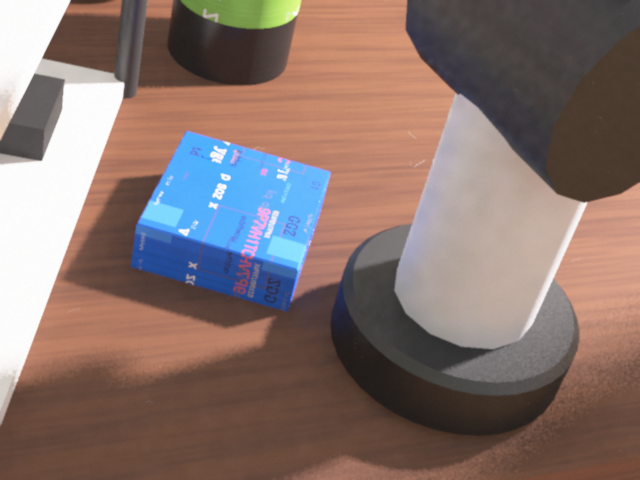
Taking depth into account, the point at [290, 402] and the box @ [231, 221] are 9.6 cm apart.
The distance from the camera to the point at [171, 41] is 70.3 cm.
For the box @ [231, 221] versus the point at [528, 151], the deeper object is the box @ [231, 221].
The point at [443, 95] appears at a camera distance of 73.6 cm.
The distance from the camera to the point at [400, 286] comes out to 52.3 cm.
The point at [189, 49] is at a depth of 68.9 cm.
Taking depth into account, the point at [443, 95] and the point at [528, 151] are 32.2 cm apart.
